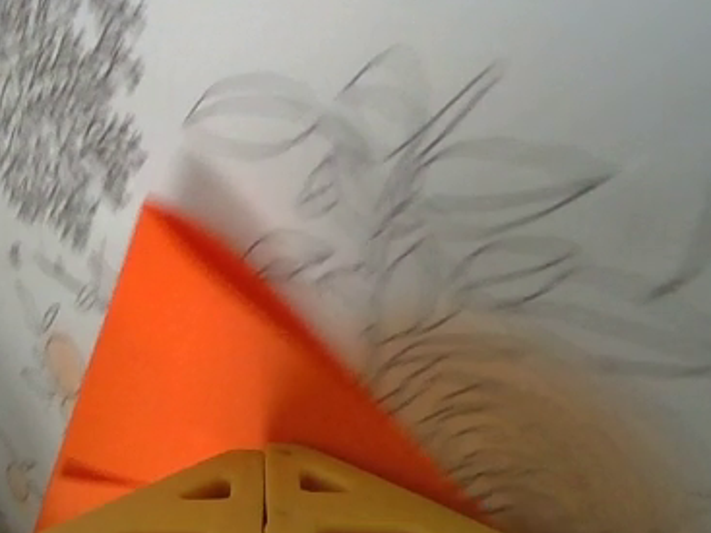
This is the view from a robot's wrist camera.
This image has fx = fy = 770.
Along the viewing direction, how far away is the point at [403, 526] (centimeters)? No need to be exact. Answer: About 7cm.
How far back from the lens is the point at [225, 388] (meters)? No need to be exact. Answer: 0.09m or so.
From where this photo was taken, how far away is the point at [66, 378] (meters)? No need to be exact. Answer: Maybe 0.13m.
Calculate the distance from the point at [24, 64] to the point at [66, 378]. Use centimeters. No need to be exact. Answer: Best guess: 5cm.
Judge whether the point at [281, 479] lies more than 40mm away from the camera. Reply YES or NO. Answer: YES
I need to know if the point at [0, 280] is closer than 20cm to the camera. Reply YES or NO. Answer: YES
